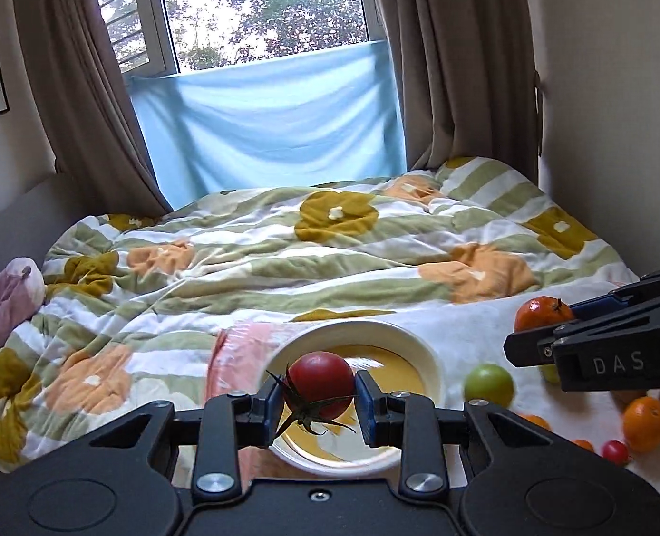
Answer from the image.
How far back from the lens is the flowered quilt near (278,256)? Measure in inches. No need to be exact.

37 in

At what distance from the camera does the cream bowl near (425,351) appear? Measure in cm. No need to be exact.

36 cm

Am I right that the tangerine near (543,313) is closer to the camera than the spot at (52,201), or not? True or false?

true

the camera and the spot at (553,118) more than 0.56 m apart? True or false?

true

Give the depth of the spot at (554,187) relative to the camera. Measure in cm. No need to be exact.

128 cm

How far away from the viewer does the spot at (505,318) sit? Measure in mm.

427 mm

